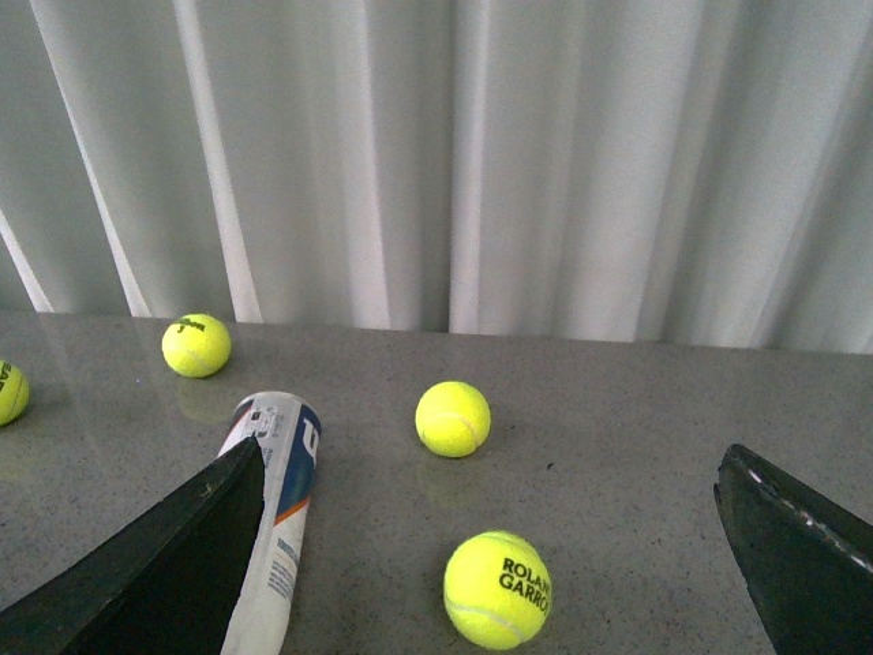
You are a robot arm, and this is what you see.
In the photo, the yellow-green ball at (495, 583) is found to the right of the gripper.
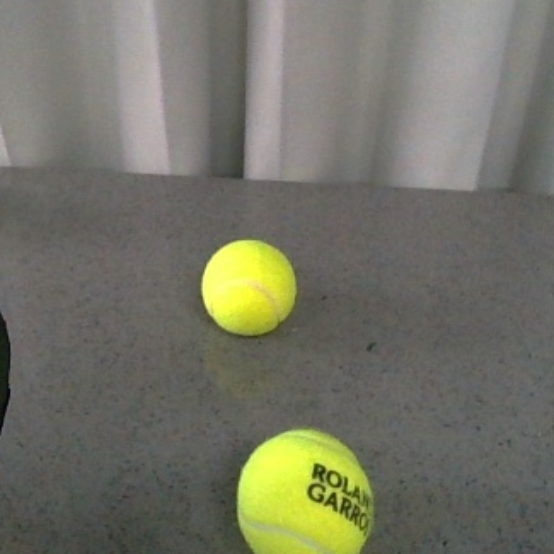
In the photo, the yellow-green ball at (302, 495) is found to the right of the gripper.
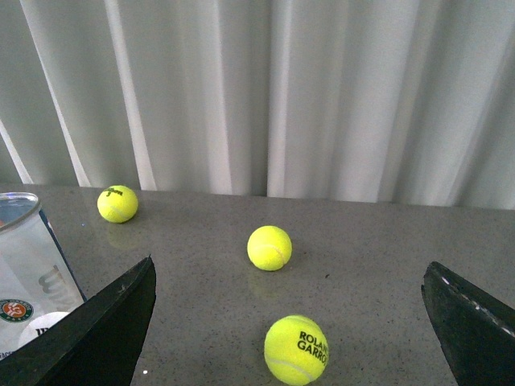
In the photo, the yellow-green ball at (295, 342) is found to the right of the gripper.
